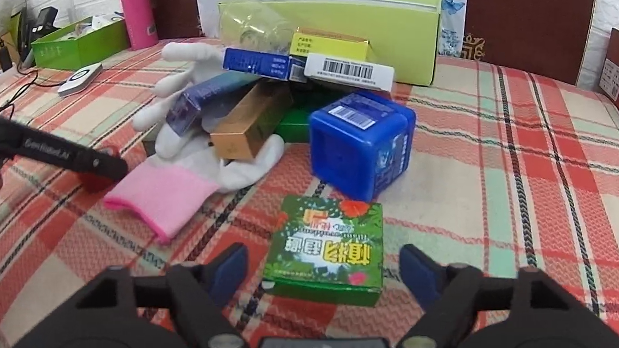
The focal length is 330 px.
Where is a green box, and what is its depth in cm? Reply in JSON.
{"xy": [328, 247], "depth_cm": 15.0}
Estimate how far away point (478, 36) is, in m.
0.43
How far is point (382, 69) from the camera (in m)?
0.22
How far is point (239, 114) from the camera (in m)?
0.24
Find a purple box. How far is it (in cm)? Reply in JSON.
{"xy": [202, 99], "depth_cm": 24.1}
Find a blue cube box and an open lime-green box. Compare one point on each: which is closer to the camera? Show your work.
Blue cube box: pixel (361, 143), depth ≈ 19.2 cm
Open lime-green box: pixel (366, 15), depth ≈ 32.4 cm
Depths: 19.2 < 32.4
Answer: blue cube box
